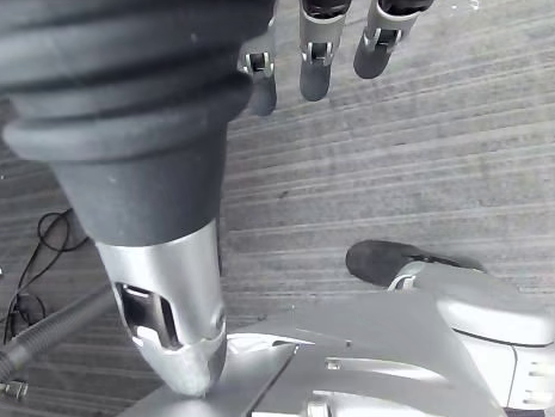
> Distance of the grey striped floor at pixel <479, 171> from the lens? A rough figure will do.
63 cm
> Which one's nearer, the point at <457, 319> or the point at <419, 398>?
the point at <419, 398>
> Range to the point at <112, 381>? A rough figure will do.
76 cm
